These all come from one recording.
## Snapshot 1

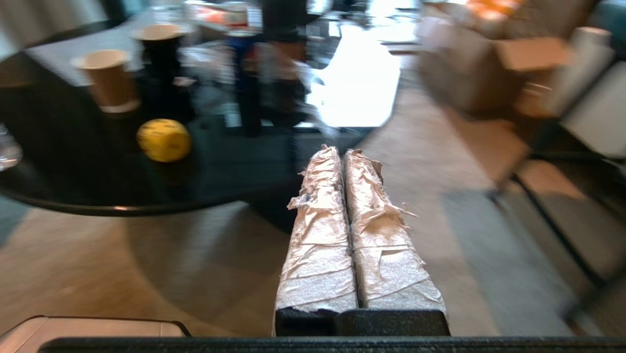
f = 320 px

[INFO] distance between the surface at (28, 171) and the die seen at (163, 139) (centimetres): 21.3
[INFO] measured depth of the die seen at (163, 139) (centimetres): 47.0
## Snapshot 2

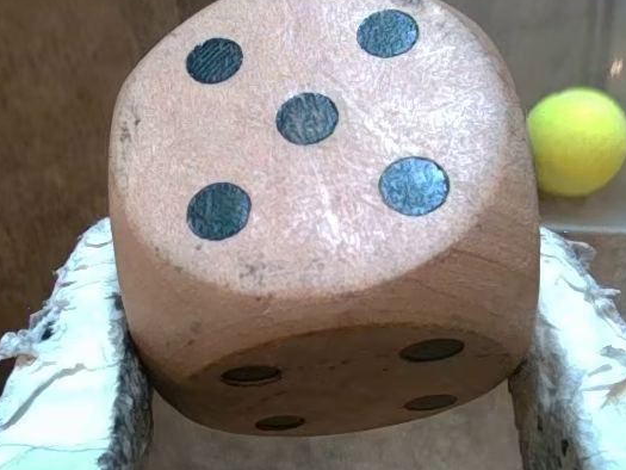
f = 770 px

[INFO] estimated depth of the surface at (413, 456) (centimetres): 56.9
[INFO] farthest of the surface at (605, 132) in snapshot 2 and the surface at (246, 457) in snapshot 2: surface at (246, 457) in snapshot 2
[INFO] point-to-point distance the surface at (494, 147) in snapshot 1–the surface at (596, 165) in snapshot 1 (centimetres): 37.7
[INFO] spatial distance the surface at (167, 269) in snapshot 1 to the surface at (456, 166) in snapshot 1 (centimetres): 101.3
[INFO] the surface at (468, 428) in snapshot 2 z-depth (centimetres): 56.8
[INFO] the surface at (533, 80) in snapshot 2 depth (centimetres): 53.3
